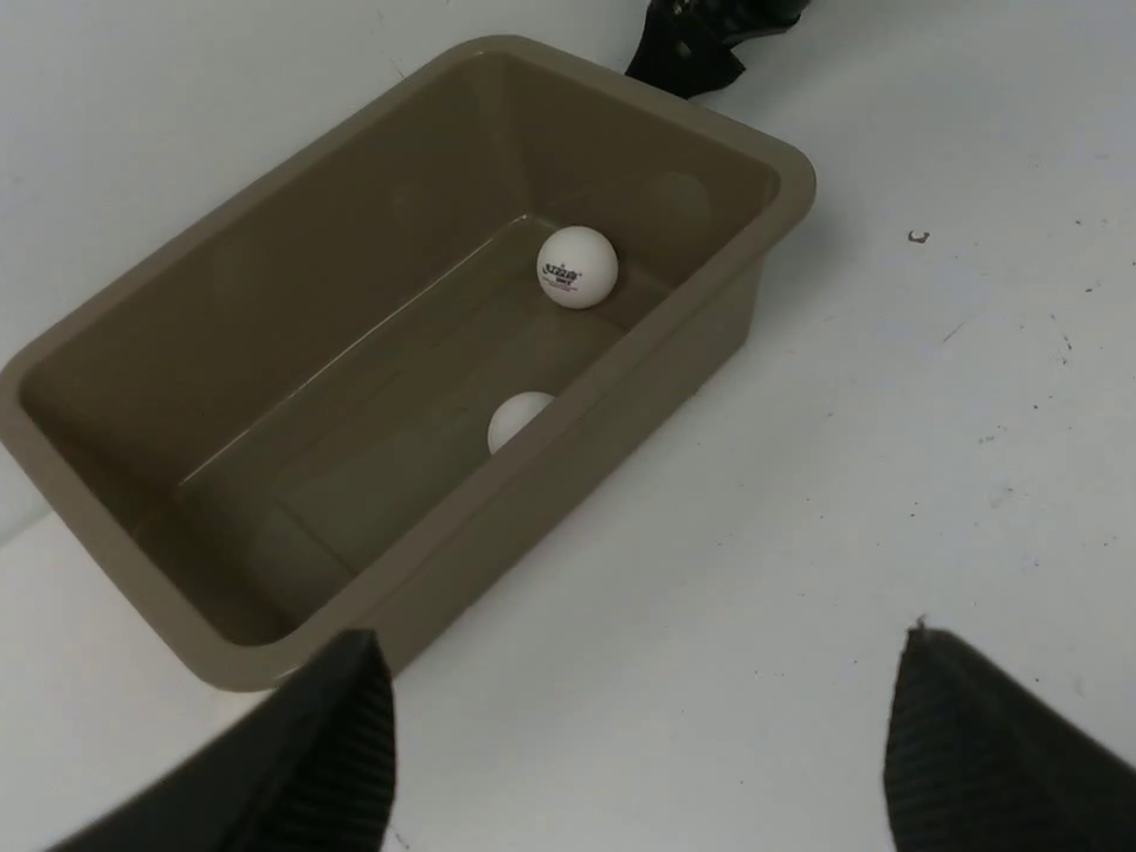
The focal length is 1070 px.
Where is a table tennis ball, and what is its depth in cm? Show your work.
Location: (578, 256)
Edges: (541, 249), (613, 285)
Size in the image = √((613 − 541)² + (285 − 249)²) = 80 px
True size ≈ 3.9 cm
Distance from the camera = focal length × true size / size in the image = 1070 × 3.9 / 80 = 52.2 cm
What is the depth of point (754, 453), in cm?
47.5
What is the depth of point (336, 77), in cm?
50.7
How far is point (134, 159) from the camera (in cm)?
46.1
